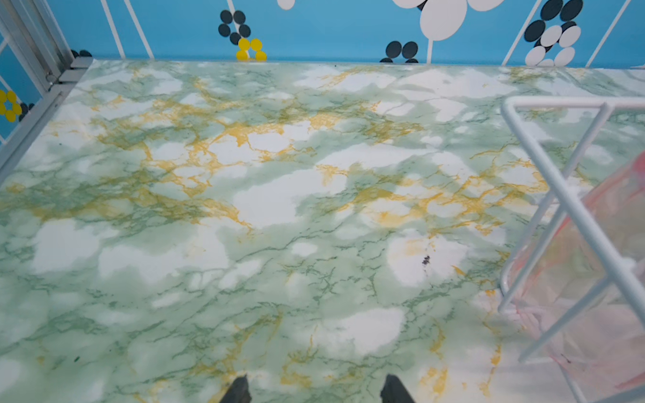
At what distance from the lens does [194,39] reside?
39.4 cm

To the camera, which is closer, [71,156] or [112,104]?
[71,156]

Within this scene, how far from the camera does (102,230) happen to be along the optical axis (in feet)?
0.734

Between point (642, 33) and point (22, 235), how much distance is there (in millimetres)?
699

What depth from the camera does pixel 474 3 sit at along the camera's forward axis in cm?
39.3

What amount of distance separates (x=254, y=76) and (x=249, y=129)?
0.292 feet

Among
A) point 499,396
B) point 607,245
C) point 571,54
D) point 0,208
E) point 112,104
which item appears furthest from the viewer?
point 571,54

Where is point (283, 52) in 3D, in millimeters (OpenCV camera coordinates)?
(-51, -179, 414)

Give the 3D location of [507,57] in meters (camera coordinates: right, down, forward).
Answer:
(0.248, -0.180, 0.442)

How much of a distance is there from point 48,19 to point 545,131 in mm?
545

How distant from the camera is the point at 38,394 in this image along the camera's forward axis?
161 millimetres

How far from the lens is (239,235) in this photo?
8.99 inches

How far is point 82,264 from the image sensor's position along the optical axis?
207 mm

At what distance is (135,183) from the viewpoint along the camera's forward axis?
0.827ft

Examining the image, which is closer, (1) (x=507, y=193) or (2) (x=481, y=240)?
(2) (x=481, y=240)

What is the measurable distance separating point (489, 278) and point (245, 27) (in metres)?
0.363

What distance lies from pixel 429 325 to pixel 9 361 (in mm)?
238

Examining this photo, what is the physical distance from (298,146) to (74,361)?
0.209m

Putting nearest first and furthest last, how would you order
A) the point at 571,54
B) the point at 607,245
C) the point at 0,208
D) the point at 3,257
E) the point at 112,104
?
the point at 607,245
the point at 3,257
the point at 0,208
the point at 112,104
the point at 571,54

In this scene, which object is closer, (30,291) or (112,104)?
(30,291)

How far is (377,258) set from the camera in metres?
0.223

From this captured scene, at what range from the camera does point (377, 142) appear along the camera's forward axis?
29.9 cm

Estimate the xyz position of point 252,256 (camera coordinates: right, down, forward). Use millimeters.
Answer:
(-48, 35, 218)
